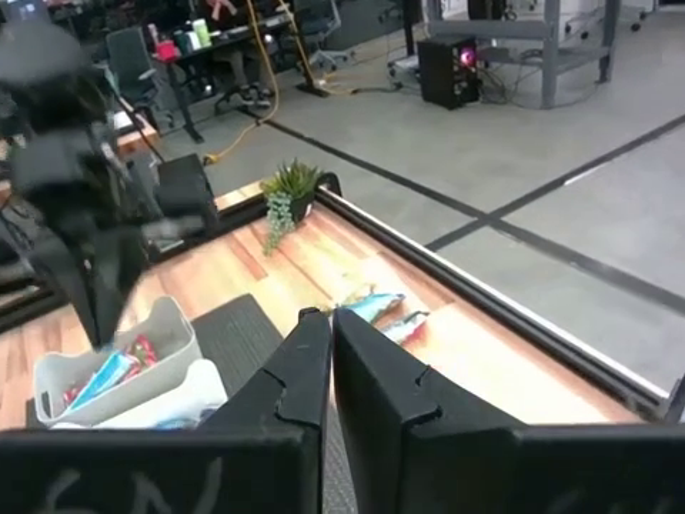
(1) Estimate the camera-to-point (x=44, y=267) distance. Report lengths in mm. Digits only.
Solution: 307
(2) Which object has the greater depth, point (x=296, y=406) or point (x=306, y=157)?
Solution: point (x=306, y=157)
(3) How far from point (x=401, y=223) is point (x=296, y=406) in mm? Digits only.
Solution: 2419
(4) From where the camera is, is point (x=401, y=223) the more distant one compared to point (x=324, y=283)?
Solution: yep
